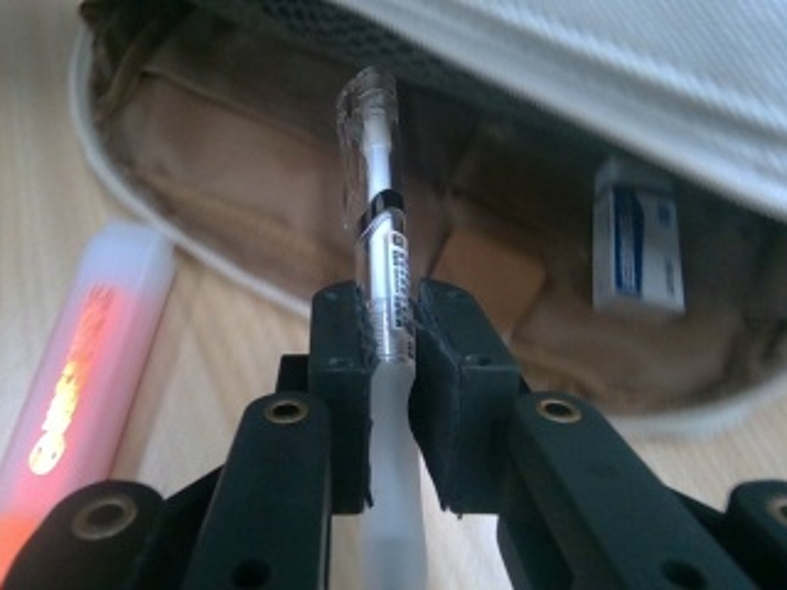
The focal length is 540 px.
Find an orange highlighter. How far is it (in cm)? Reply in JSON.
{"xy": [60, 451], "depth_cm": 12.7}
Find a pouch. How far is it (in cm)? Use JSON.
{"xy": [210, 79], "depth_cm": 17.0}
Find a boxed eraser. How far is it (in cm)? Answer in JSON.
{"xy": [635, 276], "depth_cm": 12.8}
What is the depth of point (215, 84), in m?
0.169
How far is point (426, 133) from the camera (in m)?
0.160
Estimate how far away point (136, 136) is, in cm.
16.7
